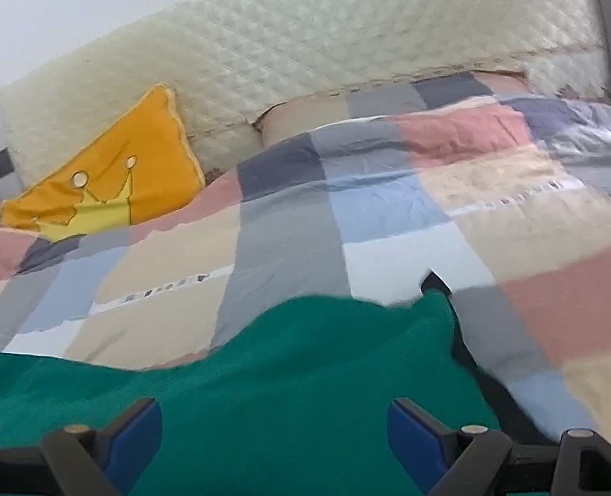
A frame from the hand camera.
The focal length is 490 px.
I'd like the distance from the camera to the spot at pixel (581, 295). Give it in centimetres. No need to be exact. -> Approx. 44 centimetres
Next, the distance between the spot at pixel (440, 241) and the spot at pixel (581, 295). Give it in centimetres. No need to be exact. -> Approx. 22 centimetres
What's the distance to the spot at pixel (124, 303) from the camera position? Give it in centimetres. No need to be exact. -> Approx. 70 centimetres
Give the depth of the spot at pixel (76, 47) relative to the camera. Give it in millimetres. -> Approx. 1267 millimetres
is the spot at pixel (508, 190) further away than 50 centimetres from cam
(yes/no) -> Yes
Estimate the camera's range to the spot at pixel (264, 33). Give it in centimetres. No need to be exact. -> Approx. 118 centimetres
